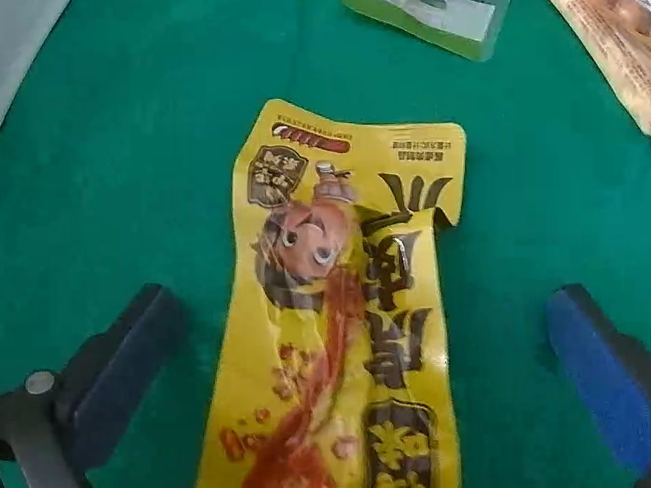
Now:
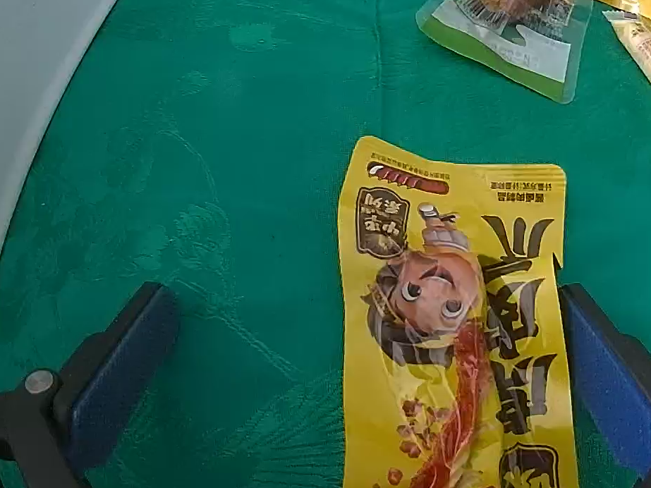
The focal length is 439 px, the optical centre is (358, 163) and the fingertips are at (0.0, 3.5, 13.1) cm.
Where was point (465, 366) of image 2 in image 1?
[335, 312]
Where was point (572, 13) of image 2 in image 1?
out of view
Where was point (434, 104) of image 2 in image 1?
[347, 68]
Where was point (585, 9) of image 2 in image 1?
out of view
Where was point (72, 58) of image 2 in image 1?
[37, 39]
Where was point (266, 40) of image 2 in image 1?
[203, 16]
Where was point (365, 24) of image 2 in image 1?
out of view
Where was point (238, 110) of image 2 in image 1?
[170, 78]
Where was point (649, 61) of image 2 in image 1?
[577, 19]
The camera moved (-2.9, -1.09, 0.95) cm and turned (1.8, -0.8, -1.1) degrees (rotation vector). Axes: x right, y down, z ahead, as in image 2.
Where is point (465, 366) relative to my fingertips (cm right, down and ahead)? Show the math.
In image 1: (335, 312)
Lens distortion: too large to triangulate
Depth: about 9.2 cm
Right of the camera: about 2.5 cm
Down from the camera: about 4.7 cm
From the fingertips = (right, down, depth) - fingertips = (2.5, 4.7, 9.2) - (0.0, 3.5, 13.1) = (2.5, 1.2, -3.9) cm
Is that point where the fingertips would close? maybe
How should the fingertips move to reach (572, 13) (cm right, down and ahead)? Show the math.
In image 1: out of view, so can't triangulate
Depth: about 17.7 cm
Right of the camera: about 9.9 cm
Down from the camera: about -6.9 cm
From the fingertips = (right, down, depth) - fingertips = (9.9, -6.9, 17.7) - (0.0, 3.5, 13.1) = (9.9, -10.4, 4.6) cm
Is that point where the fingertips would close? no
